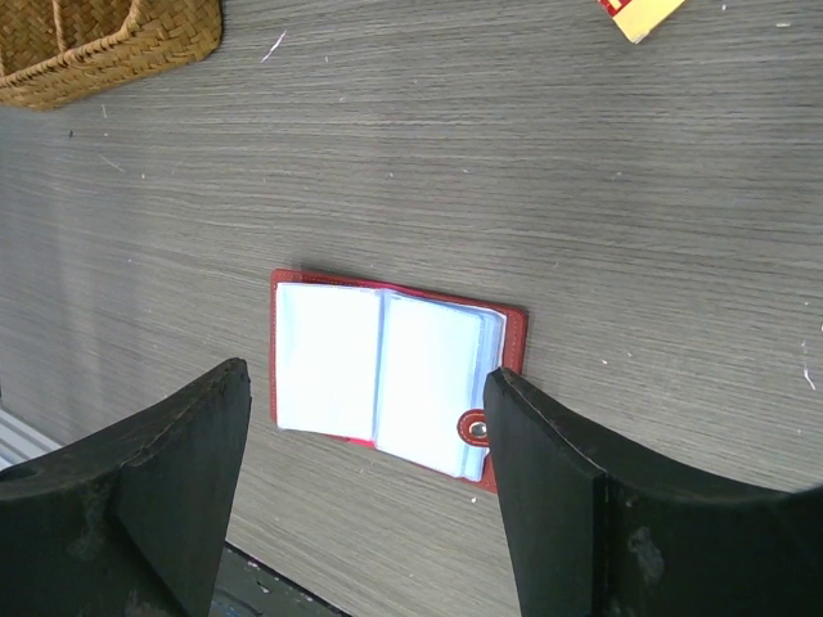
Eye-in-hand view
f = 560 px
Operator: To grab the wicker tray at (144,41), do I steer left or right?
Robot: Pretty sure it's left.
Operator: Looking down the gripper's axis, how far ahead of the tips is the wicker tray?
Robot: It's 26.4 centimetres.
